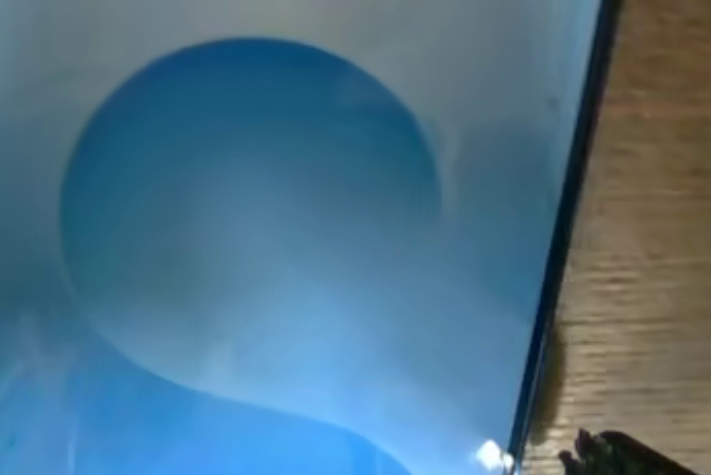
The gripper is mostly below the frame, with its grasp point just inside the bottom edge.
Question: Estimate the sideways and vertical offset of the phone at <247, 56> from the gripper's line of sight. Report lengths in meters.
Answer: left 0.002; up 0.057

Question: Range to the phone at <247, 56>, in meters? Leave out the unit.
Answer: 0.073

